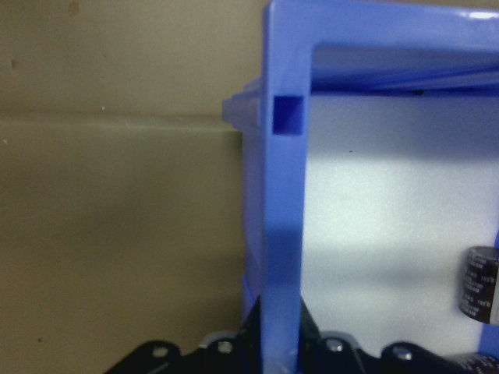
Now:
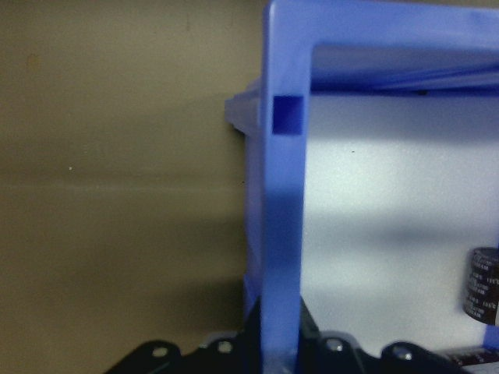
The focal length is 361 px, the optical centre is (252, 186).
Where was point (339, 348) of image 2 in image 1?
on the gripper
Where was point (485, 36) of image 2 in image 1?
moved
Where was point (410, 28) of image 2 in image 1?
moved
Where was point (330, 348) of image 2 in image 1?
on the gripper
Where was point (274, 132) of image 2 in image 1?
moved
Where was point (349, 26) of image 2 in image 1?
moved
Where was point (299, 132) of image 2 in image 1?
moved
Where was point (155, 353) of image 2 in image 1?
on the gripper
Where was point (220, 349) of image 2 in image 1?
on the gripper
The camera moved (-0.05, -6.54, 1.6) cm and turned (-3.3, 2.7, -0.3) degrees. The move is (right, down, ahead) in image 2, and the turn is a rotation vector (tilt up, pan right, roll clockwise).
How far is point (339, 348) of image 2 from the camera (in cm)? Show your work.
Same point in image 1: it moves with the camera, so can't triangulate
Depth by eye ≈ 11.1 cm
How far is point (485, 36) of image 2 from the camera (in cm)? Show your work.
Same point in image 1: it moved, so can't triangulate
Depth by eye ≈ 10.2 cm
